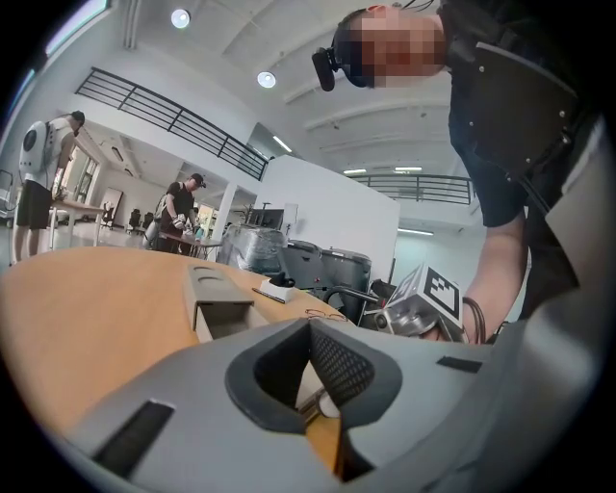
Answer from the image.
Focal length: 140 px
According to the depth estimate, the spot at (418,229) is 4.54 metres from the camera.
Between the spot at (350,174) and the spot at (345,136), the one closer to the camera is the spot at (345,136).
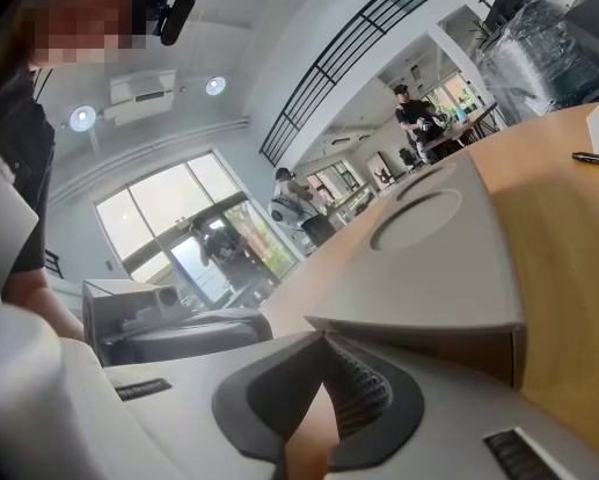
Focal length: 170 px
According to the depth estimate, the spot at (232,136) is 6.14 metres from the camera.
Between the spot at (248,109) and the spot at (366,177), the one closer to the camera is the spot at (248,109).
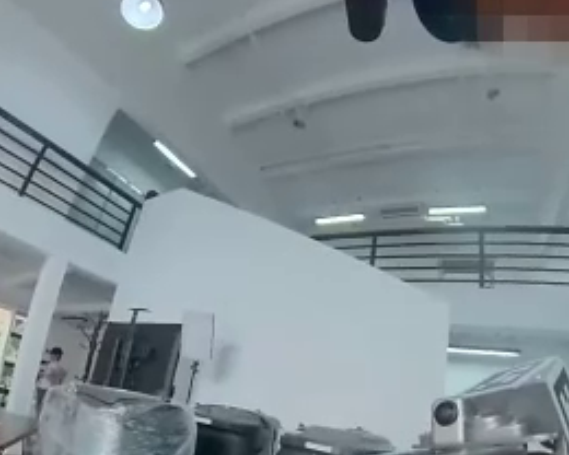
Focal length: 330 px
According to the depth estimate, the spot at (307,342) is 3.04 metres from the camera.
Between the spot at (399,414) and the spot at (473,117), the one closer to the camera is the spot at (399,414).
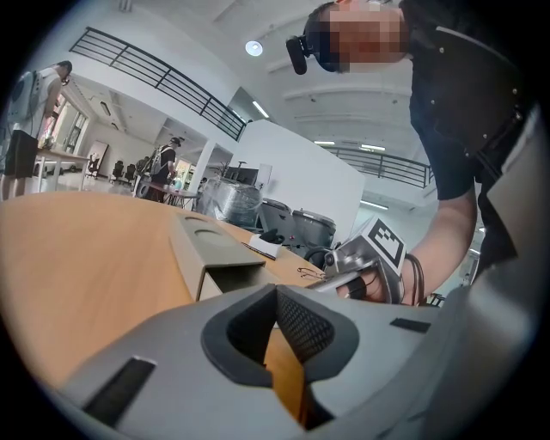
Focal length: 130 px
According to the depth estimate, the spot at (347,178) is 2.60 metres from the camera.
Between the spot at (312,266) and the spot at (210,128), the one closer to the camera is the spot at (312,266).
